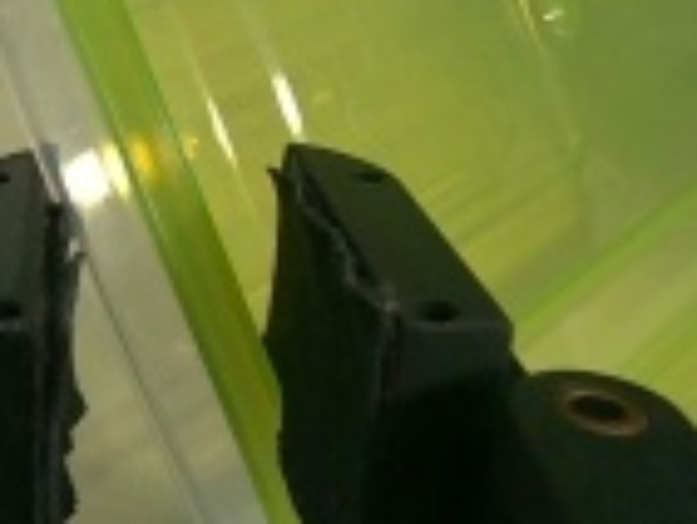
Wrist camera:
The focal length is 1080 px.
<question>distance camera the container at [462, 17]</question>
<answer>That's 20.4cm.</answer>
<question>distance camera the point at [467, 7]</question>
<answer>That's 20.4cm.</answer>
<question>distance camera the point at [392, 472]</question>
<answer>That's 8.2cm.</answer>
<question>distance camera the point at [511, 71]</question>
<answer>That's 21.0cm.</answer>
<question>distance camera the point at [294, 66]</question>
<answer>That's 17.8cm.</answer>
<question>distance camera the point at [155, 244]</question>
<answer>That's 10.1cm.</answer>
